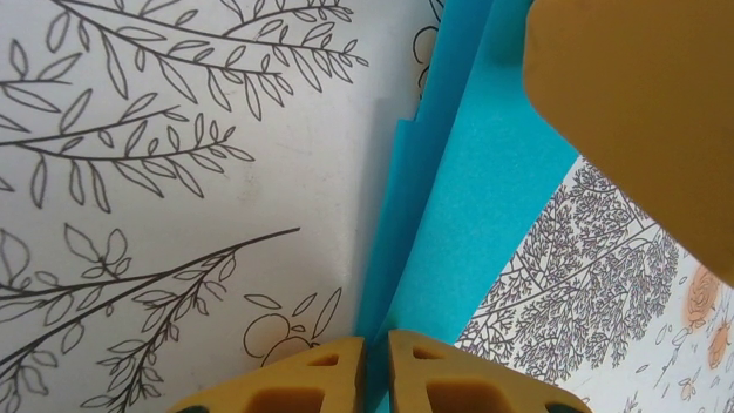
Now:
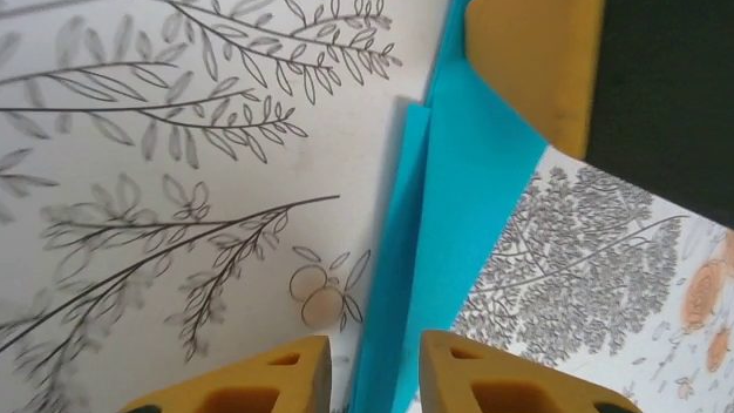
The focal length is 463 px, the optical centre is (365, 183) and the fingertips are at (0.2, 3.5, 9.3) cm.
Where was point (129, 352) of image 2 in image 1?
out of view
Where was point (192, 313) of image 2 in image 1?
[119, 391]
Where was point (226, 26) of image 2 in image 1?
[136, 27]
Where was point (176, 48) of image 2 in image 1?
[67, 60]
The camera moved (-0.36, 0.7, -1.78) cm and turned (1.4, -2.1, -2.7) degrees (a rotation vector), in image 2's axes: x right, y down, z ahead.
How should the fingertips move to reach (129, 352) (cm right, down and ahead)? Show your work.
Same point in image 1: out of view, so can't triangulate
Depth ≈ 8.4 cm
Right of the camera = (x - centre x) · depth / focal length = (129 - 365) · 8.4 / 463 = -4.3 cm
Down from the camera = (y - centre y) · depth / focal length = (352 - 183) · 8.4 / 463 = 3.1 cm
From the fingertips = (right, down, depth) - fingertips = (-4.3, 3.1, 8.4) - (0.2, 3.5, 9.3) = (-4.5, -0.4, -0.9) cm
Between the fingers? maybe
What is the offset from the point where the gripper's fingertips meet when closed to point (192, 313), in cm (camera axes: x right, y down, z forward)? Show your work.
Same point in image 1: (119, 391)
Lens distortion: small
Corrected for the turn = (119, 391) rotated by (-1.4, 2.1, 2.7) degrees = (128, 389)
Parallax in y = 389 - 313 = 76 px
Pixels from centre = 389 - 183 = 206 px
Depth = (focal length · move down - pixels from centre · move ahead) / parallax = (463 · 0.7 - 206 · (-1.78)) / 76 = (324.1 - (-366.68)) / 76 = 690.78 / 76 = 9.1 cm
Right of the camera = (x - centre x) · depth / focal length = (192 - 365) · 9.1 / 463 = -3.4 cm
Down from the camera = (y - centre y) · depth / focal length = (313 - 183) · 9.1 / 463 = 2.6 cm
From the fingertips = (right, down, depth) - fingertips = (-3.4, 2.6, 9.1) - (0.2, 3.5, 9.3) = (-3.6, -0.9, -0.2) cm
Between the fingers? maybe
